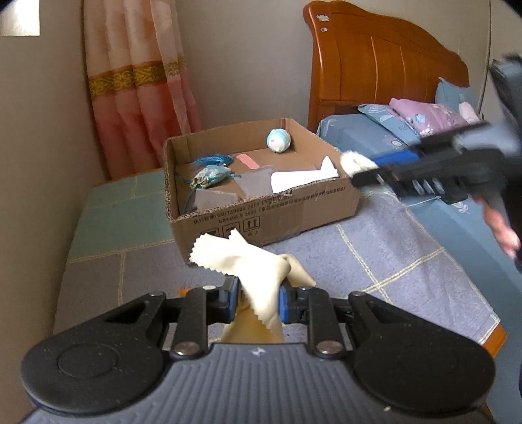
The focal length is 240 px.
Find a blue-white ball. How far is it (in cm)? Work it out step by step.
Position in the image: (277, 139)
Opposite edges: (266, 141), (291, 141)
Size in pixels = 291 - 266 = 25 px
Physical size ~ 4.8 cm
Distance = focal length * physical size / size in pixels = 240 * 4.8 / 25 = 46.1 cm
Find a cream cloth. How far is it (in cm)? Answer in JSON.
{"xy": [248, 261], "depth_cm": 13.2}
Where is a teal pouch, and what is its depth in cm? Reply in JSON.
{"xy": [210, 176], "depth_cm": 37.3}
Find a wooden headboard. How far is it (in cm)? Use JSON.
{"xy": [375, 62], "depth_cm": 97.6}
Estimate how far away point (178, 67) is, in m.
0.621
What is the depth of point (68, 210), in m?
0.349
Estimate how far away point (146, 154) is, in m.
0.655
